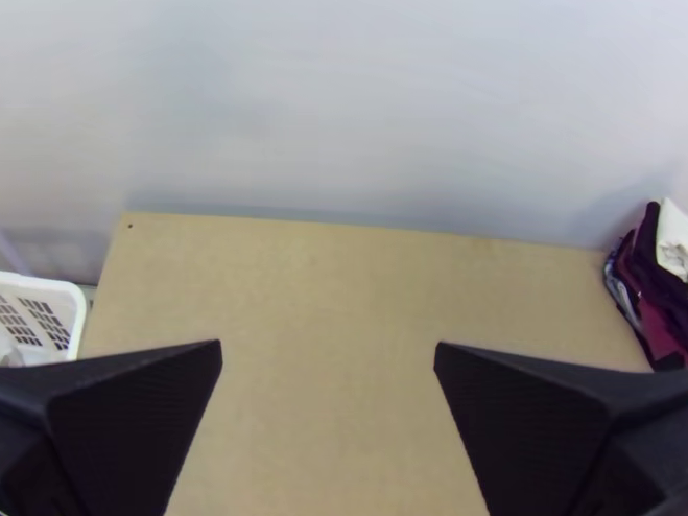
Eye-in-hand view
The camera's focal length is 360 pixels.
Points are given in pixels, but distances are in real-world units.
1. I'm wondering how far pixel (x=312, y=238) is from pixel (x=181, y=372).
~18.0 inches
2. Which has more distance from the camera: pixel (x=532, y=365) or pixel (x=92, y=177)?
Pixel (x=92, y=177)
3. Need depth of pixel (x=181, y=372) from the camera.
~3.1 inches
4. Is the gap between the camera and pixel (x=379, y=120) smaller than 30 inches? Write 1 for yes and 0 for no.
1
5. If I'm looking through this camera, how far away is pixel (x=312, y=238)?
~21.0 inches
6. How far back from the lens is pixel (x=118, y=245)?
~18.2 inches
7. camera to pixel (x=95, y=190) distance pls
~19.9 inches
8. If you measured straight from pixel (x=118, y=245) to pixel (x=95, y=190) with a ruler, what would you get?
~5.6 inches
